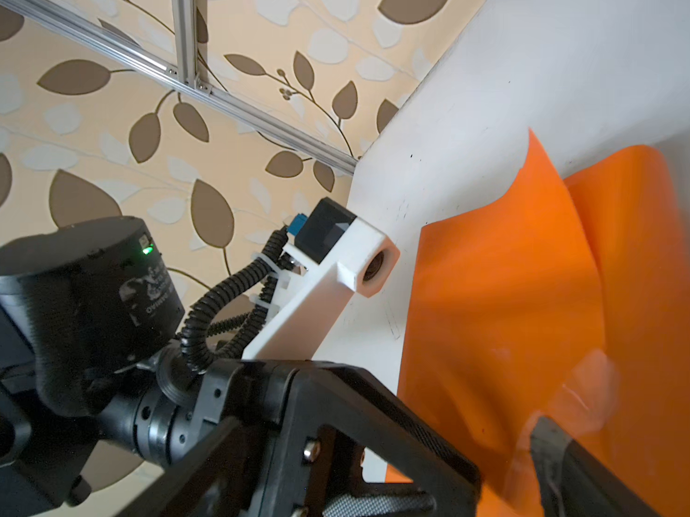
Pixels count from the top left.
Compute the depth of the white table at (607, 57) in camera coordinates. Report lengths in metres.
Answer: 0.206 metres.
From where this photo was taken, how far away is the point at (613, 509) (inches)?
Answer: 2.1 inches.
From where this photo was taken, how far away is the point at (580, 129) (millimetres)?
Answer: 209 millimetres.
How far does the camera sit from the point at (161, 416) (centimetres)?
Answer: 16.2 centimetres.
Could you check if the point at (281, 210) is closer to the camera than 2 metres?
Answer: Yes.
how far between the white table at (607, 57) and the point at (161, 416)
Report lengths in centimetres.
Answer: 35.3 centimetres.
